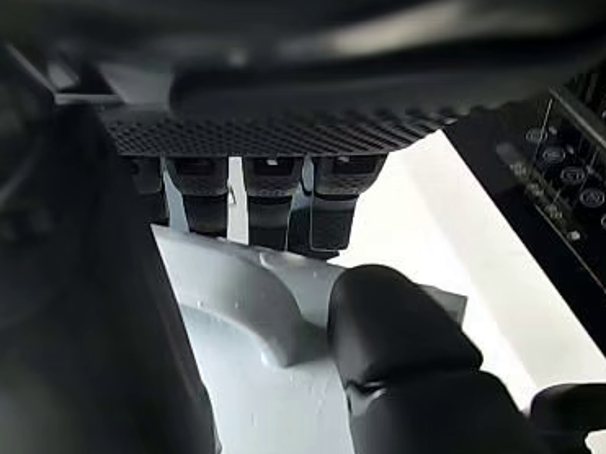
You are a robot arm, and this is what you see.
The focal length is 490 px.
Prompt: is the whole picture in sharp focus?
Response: no, the closest dark parts are blurry

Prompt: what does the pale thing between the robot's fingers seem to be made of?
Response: it looks like smooth, hard plastic or something similar.

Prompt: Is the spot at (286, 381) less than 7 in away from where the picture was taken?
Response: Yes.

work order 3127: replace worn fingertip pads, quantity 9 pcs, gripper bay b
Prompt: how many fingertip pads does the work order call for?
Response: 9 pcs

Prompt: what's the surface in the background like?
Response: it's a bright white surface with a black area alongside it.

